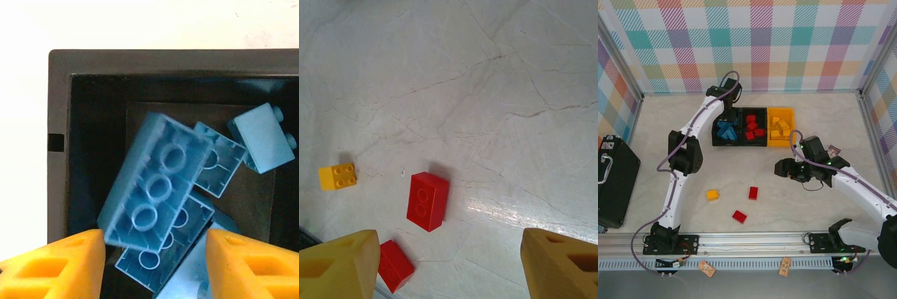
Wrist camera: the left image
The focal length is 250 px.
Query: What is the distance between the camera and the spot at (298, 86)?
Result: 0.091 metres or so.
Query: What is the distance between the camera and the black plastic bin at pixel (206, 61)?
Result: 0.082 metres or so.
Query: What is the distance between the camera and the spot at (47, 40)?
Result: 0.175 metres or so.
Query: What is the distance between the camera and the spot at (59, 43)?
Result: 0.173 metres or so.
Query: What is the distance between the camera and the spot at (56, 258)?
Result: 0.070 metres or so.
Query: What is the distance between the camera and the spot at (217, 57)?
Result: 0.081 metres or so.
